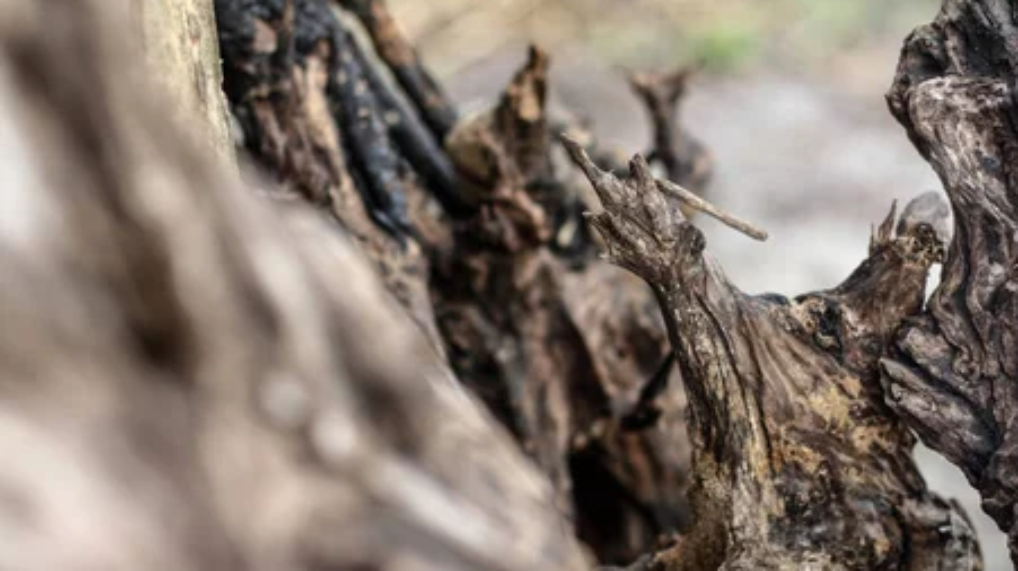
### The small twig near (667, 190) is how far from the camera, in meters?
0.726 m

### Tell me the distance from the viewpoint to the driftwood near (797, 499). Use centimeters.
71.6 cm

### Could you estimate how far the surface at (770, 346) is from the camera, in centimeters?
70.9 cm

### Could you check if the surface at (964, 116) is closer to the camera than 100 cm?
Yes

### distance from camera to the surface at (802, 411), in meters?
0.713 m

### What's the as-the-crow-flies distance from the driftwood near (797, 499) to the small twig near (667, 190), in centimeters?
11.4 cm

